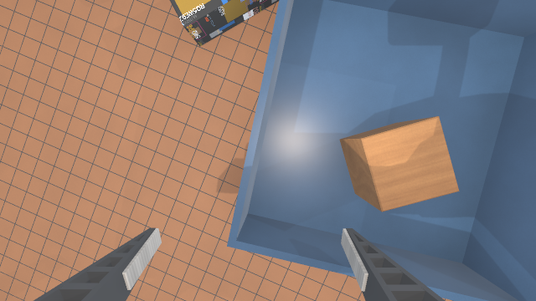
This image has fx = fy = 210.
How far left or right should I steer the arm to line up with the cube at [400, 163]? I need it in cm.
Around 8.3 cm to the right.
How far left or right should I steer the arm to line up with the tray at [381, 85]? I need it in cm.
Around 9.4 cm to the right.
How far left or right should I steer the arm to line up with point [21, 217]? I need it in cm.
Around 20.0 cm to the left.
